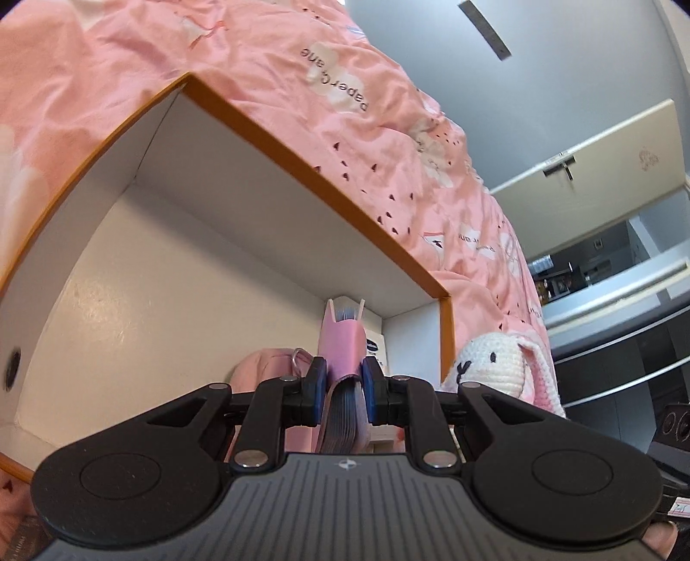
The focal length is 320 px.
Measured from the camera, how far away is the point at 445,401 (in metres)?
0.092

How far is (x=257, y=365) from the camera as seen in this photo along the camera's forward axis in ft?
0.743

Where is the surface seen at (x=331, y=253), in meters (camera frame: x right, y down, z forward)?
(-0.013, -0.030, 0.279)

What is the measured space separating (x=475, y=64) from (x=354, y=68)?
155.5 centimetres

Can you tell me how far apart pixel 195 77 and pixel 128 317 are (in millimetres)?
166

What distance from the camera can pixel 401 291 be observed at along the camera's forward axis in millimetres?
316

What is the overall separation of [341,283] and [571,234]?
8.519 ft

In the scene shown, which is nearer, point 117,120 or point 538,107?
point 117,120

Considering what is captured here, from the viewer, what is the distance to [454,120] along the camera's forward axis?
181.3cm

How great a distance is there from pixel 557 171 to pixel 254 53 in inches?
84.48

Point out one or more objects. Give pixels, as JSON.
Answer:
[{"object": "small pink book", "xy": [342, 340]}]

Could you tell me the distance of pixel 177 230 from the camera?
9.40 inches

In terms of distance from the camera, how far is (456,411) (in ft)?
0.293

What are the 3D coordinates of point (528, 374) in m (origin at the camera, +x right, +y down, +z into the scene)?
(0.120, 0.057, 0.182)

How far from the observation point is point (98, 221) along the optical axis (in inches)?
6.95

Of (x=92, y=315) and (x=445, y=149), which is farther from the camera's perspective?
(x=445, y=149)

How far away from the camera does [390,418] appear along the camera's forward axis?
102 millimetres

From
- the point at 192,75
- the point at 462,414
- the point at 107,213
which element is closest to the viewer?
the point at 462,414
